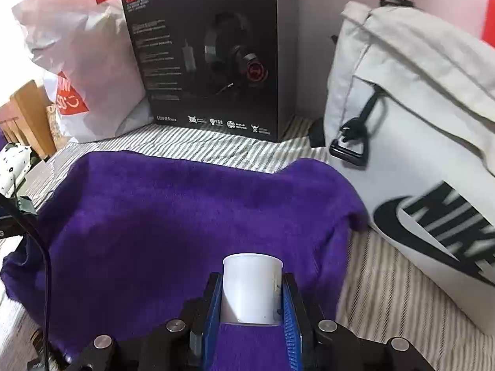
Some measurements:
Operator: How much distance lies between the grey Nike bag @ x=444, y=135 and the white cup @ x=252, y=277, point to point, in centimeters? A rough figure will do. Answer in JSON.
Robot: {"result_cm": 16}
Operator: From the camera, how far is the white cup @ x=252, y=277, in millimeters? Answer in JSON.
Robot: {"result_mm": 102}
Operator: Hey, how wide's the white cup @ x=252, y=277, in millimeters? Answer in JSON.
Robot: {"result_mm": 26}
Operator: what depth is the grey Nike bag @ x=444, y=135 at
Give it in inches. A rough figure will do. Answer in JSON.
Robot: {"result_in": 5}
